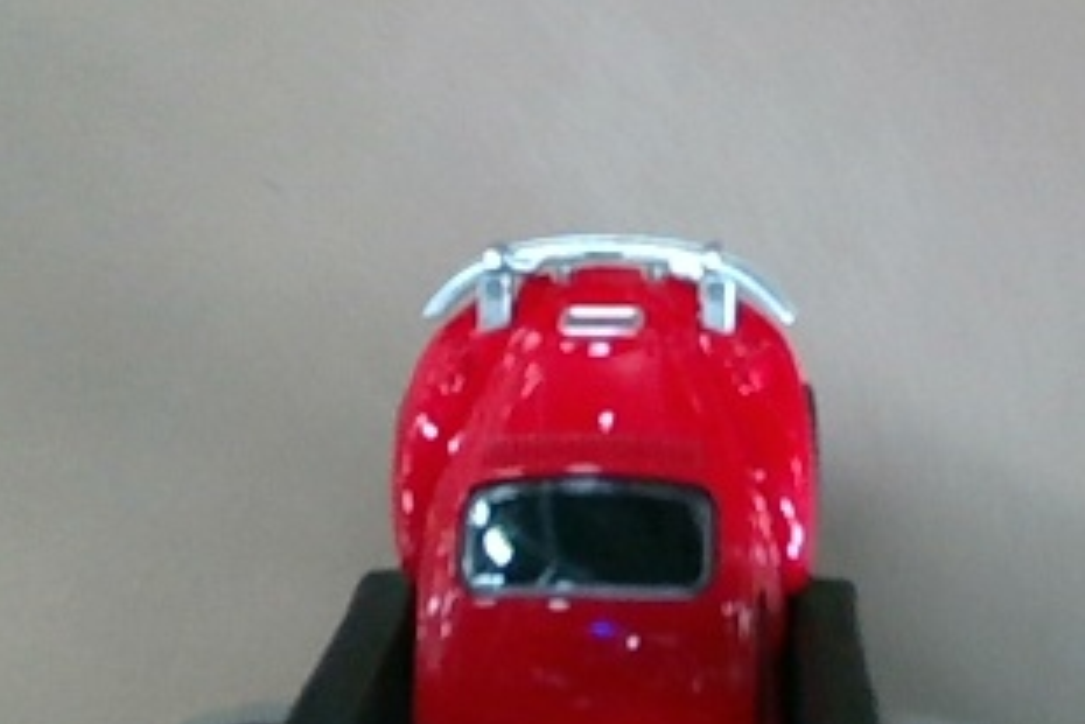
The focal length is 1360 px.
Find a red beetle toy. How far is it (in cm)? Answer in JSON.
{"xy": [607, 473], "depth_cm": 13.1}
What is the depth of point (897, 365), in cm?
30.7
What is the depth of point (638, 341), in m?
0.144
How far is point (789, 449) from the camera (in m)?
0.145
